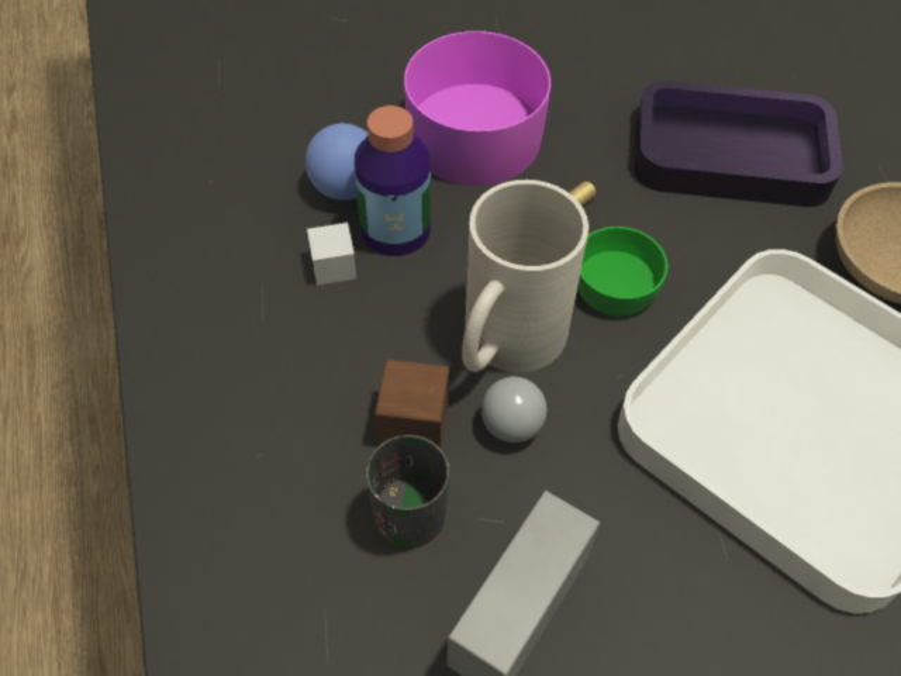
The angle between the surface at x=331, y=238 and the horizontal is 0°.
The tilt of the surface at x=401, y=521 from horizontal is 89°.
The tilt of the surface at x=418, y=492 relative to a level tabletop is 0°.
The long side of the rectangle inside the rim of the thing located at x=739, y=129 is 5.3 inches.
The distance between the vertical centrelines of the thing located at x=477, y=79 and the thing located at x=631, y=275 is 7.1 inches.
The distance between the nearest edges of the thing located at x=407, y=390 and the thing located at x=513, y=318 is 0.4 inches.
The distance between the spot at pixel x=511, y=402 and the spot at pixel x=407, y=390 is 2.6 inches.
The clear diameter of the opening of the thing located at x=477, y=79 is 4.3 inches.
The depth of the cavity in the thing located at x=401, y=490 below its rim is 2.1 inches.
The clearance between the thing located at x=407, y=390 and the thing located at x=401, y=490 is 0.9 inches.
